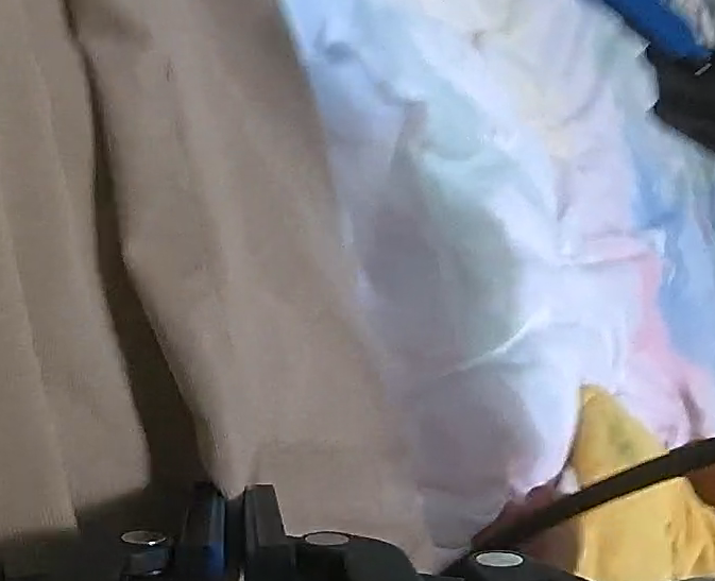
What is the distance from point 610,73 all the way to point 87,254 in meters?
0.787

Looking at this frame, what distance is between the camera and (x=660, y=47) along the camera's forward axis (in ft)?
0.749

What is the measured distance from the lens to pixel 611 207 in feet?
2.007

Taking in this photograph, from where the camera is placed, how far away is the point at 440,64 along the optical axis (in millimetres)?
366

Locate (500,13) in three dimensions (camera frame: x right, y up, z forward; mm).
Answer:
(101, 186, 515)

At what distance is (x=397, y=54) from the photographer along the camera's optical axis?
32.0 centimetres

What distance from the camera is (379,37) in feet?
1.010

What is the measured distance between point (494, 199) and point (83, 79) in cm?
24.1

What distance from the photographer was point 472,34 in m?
0.440

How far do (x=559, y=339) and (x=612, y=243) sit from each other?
221mm

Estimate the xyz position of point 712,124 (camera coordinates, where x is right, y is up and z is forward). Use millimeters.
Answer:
(112, 51, 229)

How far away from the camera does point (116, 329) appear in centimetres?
14.2

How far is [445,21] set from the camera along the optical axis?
15.79 inches

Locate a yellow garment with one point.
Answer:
(653, 498)
